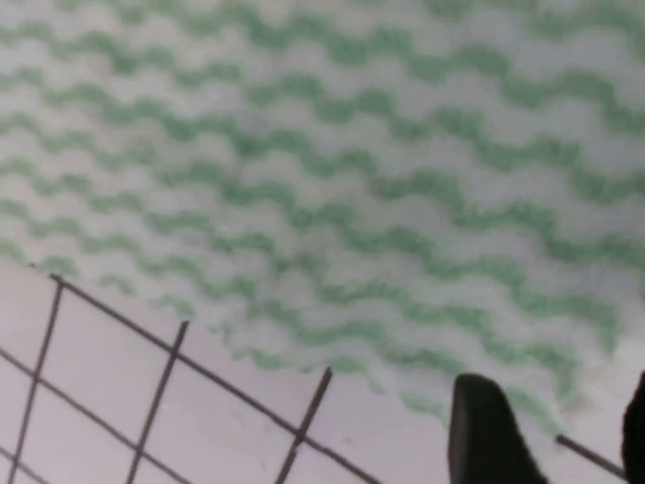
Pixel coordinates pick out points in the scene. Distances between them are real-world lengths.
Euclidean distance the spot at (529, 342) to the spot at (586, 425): 0.023 meters
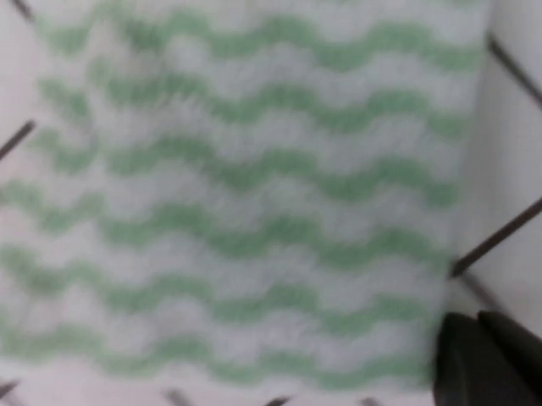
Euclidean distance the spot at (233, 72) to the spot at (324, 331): 0.066 meters
